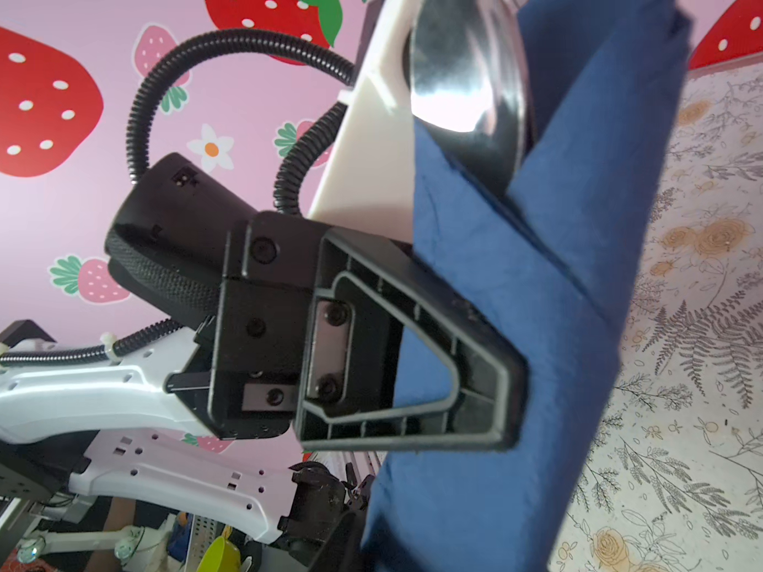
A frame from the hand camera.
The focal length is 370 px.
Straight-line range from the fingertips to the shiny silver metal spoon: 9.7 cm.
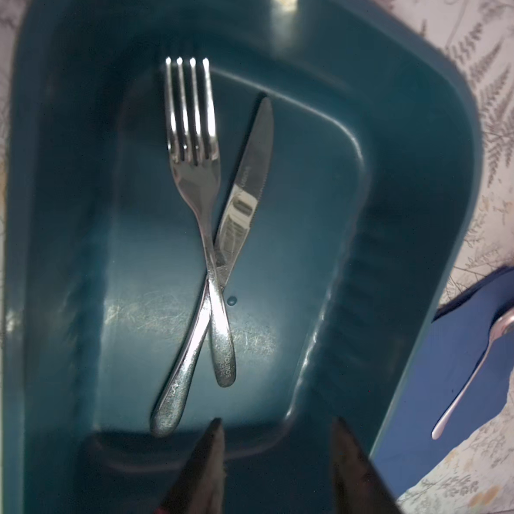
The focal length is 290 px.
Straight-line range from the fingertips to the fork at pixel 196,173: 11.0 cm.
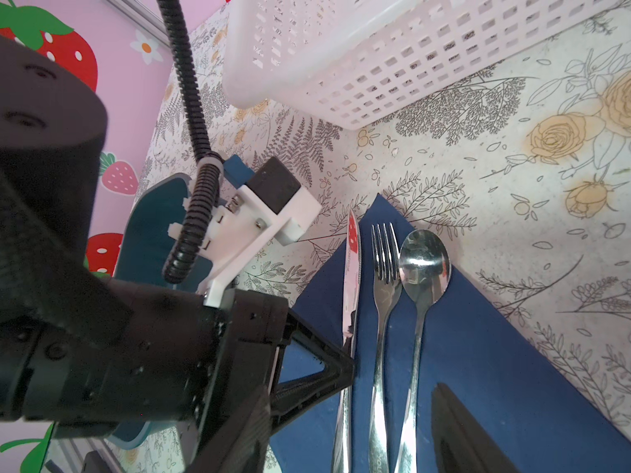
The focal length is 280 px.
Straight-line range from the fingertips to the white basket at pixel 387,64: 17.0 cm.
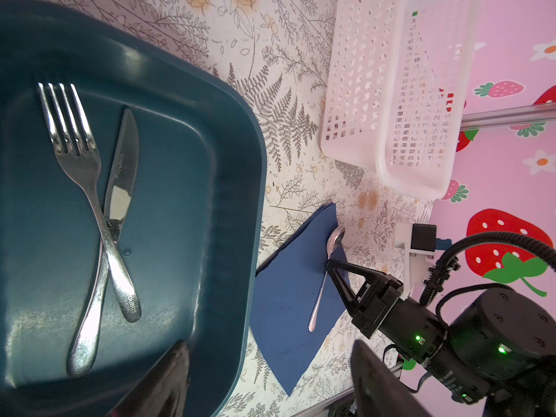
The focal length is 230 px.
Straight-line range from the fingertips to the knife at pixel 121,159: 16.3 cm.
